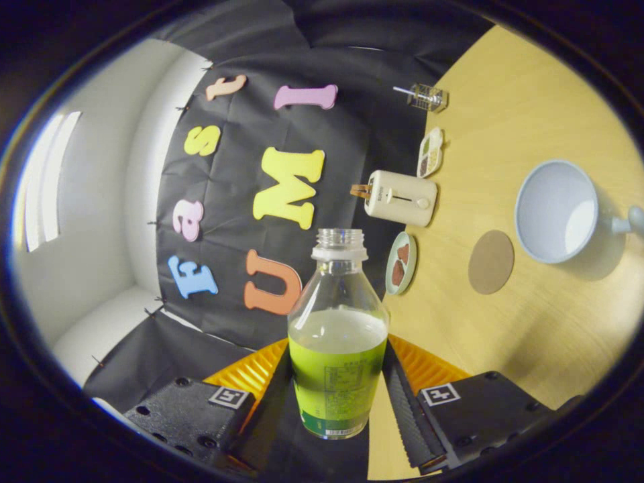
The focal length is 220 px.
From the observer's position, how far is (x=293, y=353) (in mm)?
100

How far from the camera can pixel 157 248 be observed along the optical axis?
1.107 meters

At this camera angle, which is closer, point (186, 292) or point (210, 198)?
point (210, 198)

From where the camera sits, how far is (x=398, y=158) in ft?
2.385

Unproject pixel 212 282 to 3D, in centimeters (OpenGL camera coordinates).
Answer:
(-59.1, -24.8, -103.9)

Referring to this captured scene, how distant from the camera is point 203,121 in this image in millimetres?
872

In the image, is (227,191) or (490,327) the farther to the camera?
(227,191)

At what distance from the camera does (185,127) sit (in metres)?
0.901

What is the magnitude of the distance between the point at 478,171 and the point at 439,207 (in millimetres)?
198

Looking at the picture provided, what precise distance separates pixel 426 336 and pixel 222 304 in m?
1.029

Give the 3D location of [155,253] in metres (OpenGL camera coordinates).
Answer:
(-1.121, -0.086, -1.123)

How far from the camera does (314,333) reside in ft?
0.306

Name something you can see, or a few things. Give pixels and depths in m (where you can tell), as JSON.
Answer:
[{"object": "tabletop", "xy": [528, 336]}, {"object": "small plate", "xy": [402, 262]}, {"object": "empty pale cup", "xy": [558, 211]}, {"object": "cream toaster", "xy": [402, 197], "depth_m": 0.471}, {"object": "bottle", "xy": [338, 349], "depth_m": 0.088}, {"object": "round brown coaster", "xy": [491, 262], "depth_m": 0.255}]

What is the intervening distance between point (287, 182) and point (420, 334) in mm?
776

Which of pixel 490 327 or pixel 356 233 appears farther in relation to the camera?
pixel 490 327

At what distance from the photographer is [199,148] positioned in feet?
2.992

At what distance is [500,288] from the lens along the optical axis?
0.215m

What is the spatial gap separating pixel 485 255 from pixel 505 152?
0.209 metres
